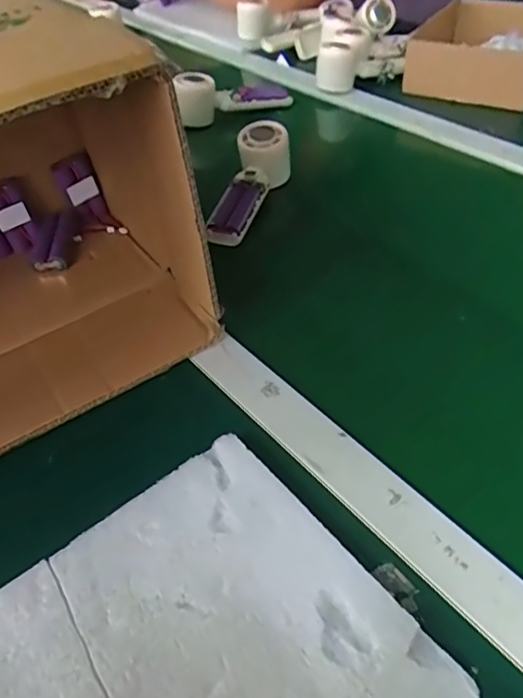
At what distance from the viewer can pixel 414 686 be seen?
277 millimetres

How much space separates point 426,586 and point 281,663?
0.095 metres

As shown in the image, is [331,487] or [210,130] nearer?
[331,487]

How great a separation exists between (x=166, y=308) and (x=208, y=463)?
18.8 cm

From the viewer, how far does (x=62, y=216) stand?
57.5 cm

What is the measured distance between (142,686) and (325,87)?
0.763 meters

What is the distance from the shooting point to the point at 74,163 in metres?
0.554

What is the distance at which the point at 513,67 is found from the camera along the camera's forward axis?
2.360 feet

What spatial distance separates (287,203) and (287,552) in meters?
0.429

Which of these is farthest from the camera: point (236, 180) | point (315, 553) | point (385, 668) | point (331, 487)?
point (236, 180)

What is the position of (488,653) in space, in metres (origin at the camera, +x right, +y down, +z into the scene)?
(0.121, 0.162, 0.297)

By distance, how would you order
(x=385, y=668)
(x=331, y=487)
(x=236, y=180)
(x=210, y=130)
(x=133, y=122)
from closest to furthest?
(x=385, y=668) < (x=331, y=487) < (x=133, y=122) < (x=236, y=180) < (x=210, y=130)

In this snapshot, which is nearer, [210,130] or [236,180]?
[236,180]

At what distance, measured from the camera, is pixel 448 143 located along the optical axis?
2.183 feet

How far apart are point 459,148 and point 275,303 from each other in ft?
0.994

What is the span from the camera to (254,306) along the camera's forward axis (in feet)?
1.791

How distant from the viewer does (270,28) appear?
0.969m

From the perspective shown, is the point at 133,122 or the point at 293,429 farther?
the point at 133,122

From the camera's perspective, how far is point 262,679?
11.29 inches

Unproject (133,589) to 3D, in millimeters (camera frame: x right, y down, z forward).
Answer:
(-73, 138, 321)

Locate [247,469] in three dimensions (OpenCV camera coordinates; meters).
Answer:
(-0.009, 0.080, 0.371)

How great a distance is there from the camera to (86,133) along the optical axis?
1.764 feet

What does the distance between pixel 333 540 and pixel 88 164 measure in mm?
442
